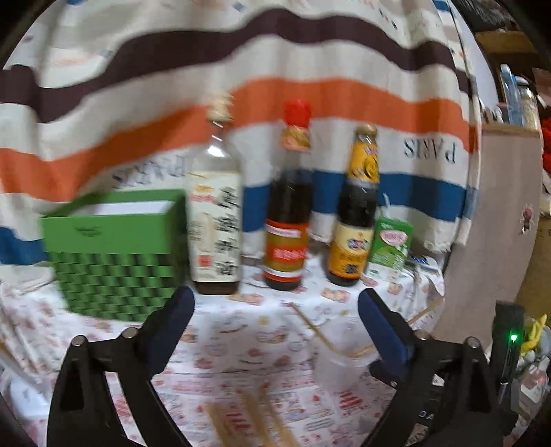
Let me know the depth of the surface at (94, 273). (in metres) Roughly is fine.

Approximately 0.16m.

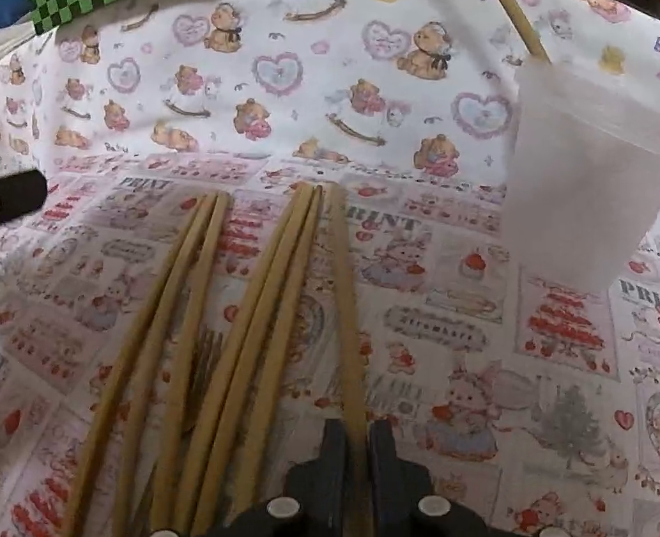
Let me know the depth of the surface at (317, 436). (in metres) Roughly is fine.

Approximately 0.13m.

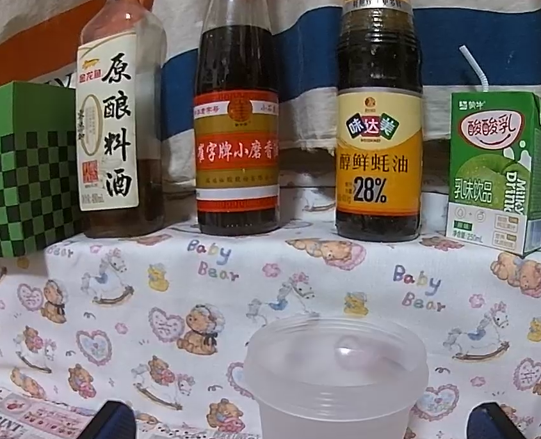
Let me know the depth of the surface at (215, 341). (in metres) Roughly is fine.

Approximately 0.26m.

